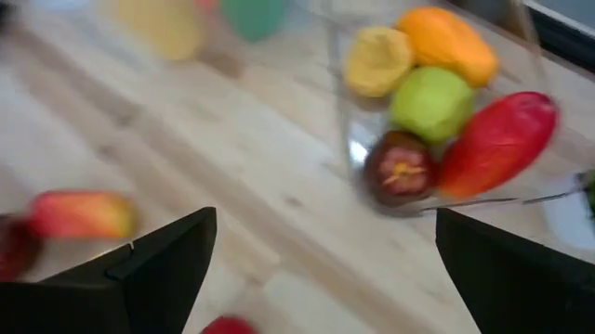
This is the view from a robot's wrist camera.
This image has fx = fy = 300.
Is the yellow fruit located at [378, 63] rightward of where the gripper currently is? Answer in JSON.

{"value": true}

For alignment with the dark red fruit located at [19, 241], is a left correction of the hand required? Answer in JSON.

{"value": true}

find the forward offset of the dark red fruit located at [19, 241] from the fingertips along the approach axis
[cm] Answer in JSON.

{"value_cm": 19.0}

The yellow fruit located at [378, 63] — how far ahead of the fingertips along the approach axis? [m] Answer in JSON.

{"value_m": 0.224}

